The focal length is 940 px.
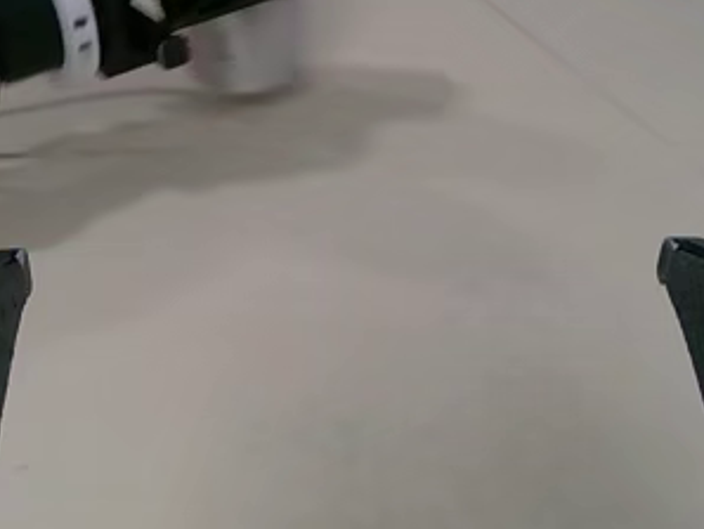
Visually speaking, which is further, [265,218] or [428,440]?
[265,218]

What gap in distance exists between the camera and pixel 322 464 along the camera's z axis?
10.46 inches

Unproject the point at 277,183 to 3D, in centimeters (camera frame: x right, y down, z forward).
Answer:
(-3.2, -3.4, 38.0)

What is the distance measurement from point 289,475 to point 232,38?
0.219m

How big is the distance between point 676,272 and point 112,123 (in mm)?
349

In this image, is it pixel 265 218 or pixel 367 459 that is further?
pixel 265 218

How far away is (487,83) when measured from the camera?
0.458 meters

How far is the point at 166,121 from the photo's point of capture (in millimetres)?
418

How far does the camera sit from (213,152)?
1.305ft

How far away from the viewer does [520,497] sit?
25.8 cm

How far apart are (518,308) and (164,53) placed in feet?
0.589

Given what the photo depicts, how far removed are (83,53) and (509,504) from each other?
0.744 feet

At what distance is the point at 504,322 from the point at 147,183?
0.158 meters

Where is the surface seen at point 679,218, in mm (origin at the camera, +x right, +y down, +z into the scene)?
(125, -18, 368)

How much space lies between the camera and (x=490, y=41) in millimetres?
497

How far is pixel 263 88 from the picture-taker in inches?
17.18

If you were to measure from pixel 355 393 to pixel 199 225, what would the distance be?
10.5 centimetres

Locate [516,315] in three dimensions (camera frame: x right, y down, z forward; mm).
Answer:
(54, 16, 318)

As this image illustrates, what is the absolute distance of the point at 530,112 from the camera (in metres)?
0.434

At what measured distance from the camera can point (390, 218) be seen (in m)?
0.363
